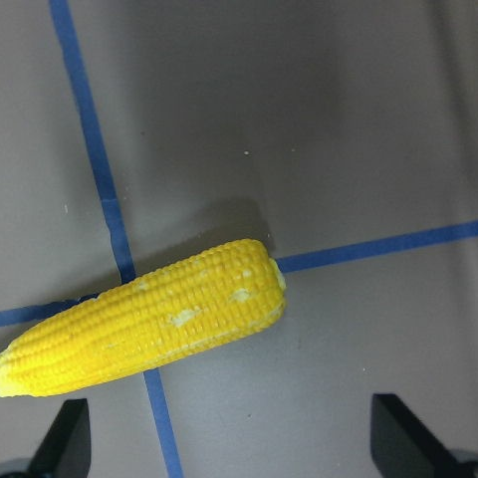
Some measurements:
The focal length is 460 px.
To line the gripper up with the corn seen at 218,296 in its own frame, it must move 21 mm up.
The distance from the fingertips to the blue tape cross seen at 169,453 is 176 mm.
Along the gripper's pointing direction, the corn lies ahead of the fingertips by 75 mm.
